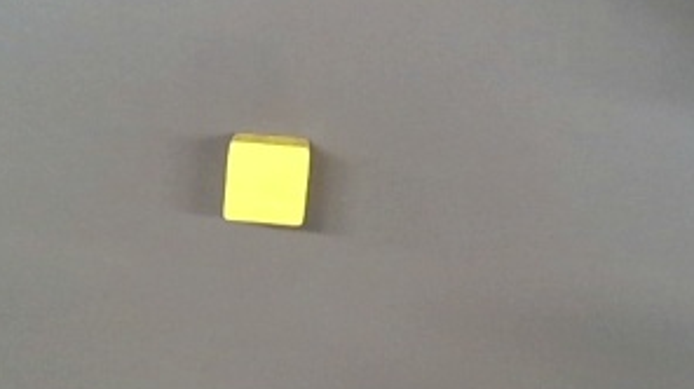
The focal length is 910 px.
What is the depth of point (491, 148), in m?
0.601
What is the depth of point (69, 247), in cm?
61.5
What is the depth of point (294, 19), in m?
0.588
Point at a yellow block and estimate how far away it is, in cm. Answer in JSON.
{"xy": [266, 167], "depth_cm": 55.4}
